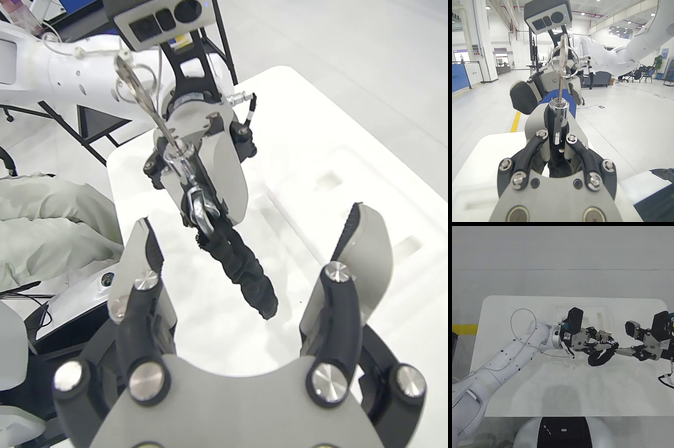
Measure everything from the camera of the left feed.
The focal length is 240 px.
**Question:** What distance separates point (402,71) from the camera, in cm? Number only.
**Answer:** 110.6

**Question:** What distance separates point (277,222) from the camera, in cm? Number only.
**Answer:** 47.6

**Question:** What distance separates point (243,417) from the camera, in cm? Number only.
**Answer:** 5.4

**Question:** What distance separates point (193,418) from the camera, in cm? Number only.
**Answer:** 5.5

